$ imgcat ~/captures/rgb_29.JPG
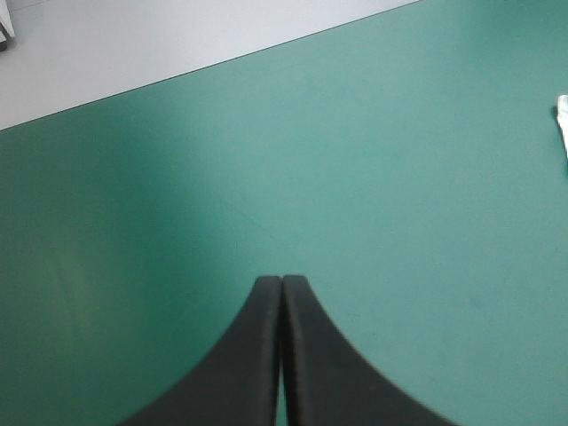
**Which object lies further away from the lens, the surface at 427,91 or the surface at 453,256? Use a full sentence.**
When the surface at 427,91 and the surface at 453,256 are compared by camera distance, the farther is the surface at 427,91.

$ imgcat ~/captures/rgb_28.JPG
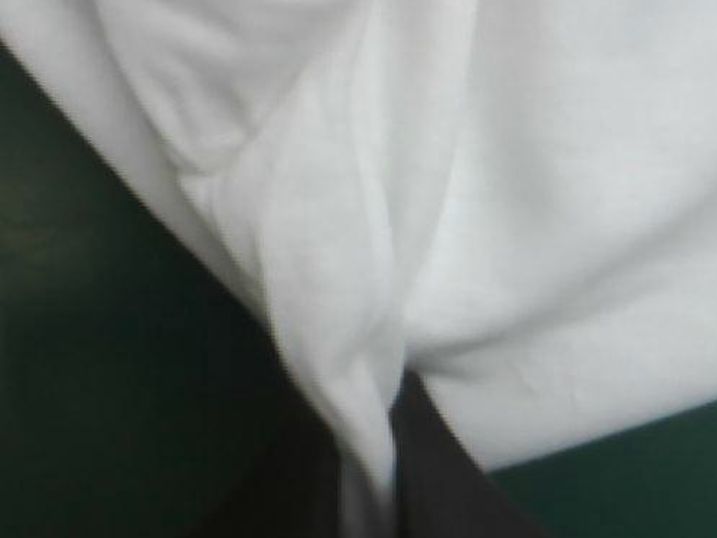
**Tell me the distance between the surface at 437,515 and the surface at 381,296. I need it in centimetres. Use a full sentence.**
The vector from the surface at 437,515 to the surface at 381,296 has a length of 3.6 centimeters.

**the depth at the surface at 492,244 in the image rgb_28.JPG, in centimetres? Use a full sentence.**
The distance between the lens and the surface at 492,244 in the image rgb_28.JPG is 11.0 centimeters.

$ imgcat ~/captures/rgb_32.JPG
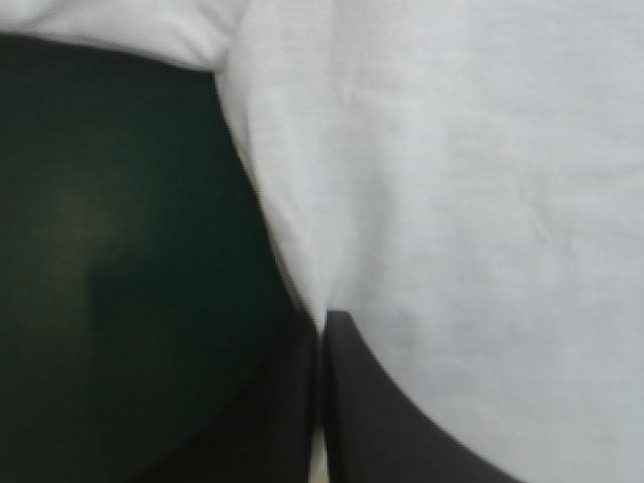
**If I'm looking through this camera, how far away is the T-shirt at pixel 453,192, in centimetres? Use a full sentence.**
The distance between the lens and the T-shirt at pixel 453,192 is 11.6 centimeters.

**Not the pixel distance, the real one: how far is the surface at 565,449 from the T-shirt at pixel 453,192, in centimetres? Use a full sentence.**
Going straight from the surface at 565,449 to the T-shirt at pixel 453,192 covers 7.5 centimeters.

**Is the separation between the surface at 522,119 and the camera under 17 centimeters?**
yep

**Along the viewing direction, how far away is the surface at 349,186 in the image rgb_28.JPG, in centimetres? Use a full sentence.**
From where the picture was taken, the surface at 349,186 in the image rgb_28.JPG is about 10.4 centimeters away.

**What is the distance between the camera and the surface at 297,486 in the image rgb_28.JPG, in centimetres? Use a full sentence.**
The surface at 297,486 in the image rgb_28.JPG lies at roughly 8.2 centimeters from the camera.

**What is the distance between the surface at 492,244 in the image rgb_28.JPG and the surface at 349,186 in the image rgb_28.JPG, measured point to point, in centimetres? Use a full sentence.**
Between the surface at 492,244 in the image rgb_28.JPG and the surface at 349,186 in the image rgb_28.JPG, the distance is 2.4 centimeters.

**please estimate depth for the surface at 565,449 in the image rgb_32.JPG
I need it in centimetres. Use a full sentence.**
The surface at 565,449 in the image rgb_32.JPG has a depth from the camera of 13.1 centimeters.

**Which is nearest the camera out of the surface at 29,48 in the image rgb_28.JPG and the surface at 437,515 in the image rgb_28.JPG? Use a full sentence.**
Checking the surface at 29,48 in the image rgb_28.JPG against the surface at 437,515 in the image rgb_28.JPG, the one with less depth is the surface at 437,515 in the image rgb_28.JPG.

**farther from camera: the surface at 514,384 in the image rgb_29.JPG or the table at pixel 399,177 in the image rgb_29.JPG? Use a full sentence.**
Of the two, the surface at 514,384 in the image rgb_29.JPG and the table at pixel 399,177 in the image rgb_29.JPG, the farther is the table at pixel 399,177 in the image rgb_29.JPG.

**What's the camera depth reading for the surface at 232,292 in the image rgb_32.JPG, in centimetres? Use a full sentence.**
In camera coordinates, the surface at 232,292 in the image rgb_32.JPG has a depth of 11.8 centimeters.

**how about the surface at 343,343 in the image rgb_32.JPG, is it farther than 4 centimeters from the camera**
yep

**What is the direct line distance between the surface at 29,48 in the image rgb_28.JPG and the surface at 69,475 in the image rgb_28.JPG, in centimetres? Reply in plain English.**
Straight-line distance, the surface at 29,48 in the image rgb_28.JPG to the surface at 69,475 in the image rgb_28.JPG: 6.6 centimeters.

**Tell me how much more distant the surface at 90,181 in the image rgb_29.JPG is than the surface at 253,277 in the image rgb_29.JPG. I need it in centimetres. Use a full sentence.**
From the camera, the surface at 90,181 in the image rgb_29.JPG is more distant than the surface at 253,277 in the image rgb_29.JPG by 8.4 centimeters.

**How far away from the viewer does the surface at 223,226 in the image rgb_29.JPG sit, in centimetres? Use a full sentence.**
The camera depth at the surface at 223,226 in the image rgb_29.JPG is 52.5 centimeters.

